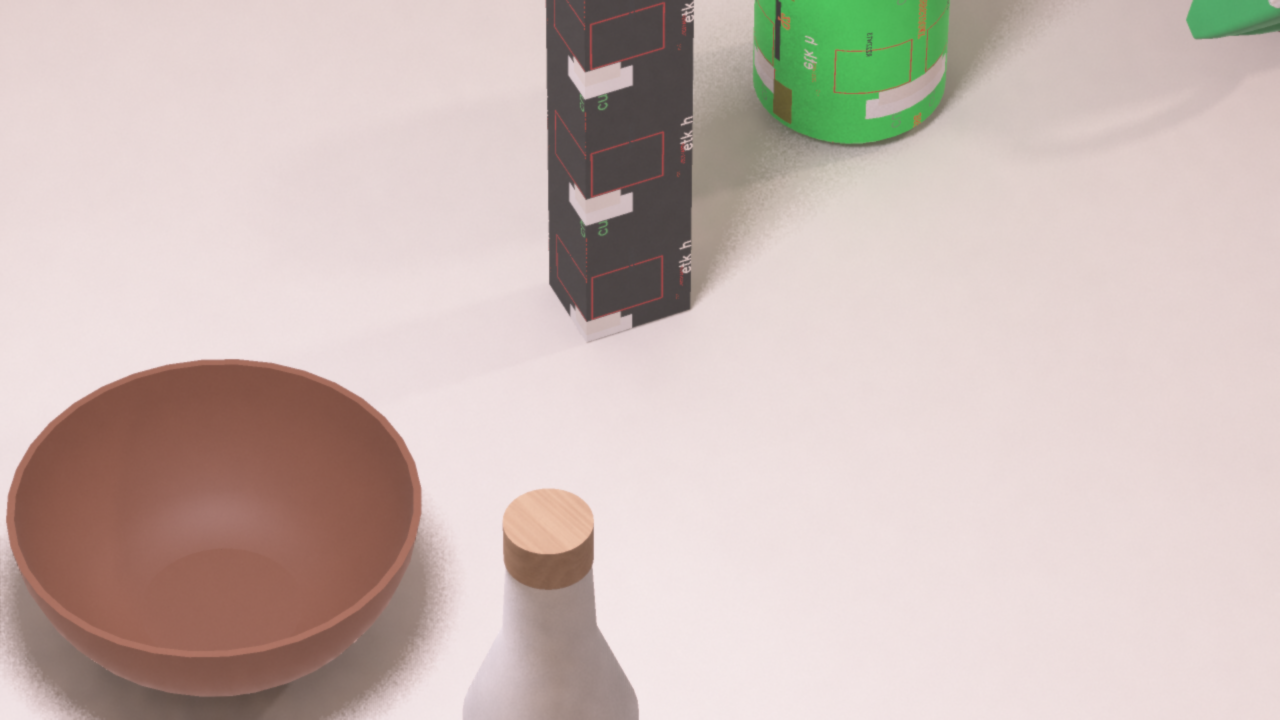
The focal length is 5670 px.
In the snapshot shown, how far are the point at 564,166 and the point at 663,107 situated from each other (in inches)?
2.05

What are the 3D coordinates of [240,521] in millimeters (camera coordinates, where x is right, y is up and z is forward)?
(-153, -62, 2172)

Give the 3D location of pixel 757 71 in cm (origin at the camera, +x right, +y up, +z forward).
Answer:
(4.8, 11.9, 233.9)

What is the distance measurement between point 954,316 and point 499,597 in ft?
0.774

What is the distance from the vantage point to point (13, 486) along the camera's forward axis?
6.926 feet

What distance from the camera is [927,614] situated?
2147mm

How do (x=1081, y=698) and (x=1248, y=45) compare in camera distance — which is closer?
(x=1081, y=698)

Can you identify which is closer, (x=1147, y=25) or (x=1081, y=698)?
(x=1081, y=698)

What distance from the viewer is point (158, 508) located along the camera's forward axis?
2.168 m

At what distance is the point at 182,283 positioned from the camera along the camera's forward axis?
7.467 feet

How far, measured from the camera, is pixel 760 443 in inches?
87.10

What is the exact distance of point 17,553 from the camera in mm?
2087

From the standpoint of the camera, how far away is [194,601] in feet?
7.040

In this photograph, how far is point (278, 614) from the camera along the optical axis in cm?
214.1

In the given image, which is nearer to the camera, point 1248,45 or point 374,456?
point 374,456

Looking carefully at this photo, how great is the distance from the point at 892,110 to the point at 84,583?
1.334 feet

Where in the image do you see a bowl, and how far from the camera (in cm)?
[215,524], 217.2 cm

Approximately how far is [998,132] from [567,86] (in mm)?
241
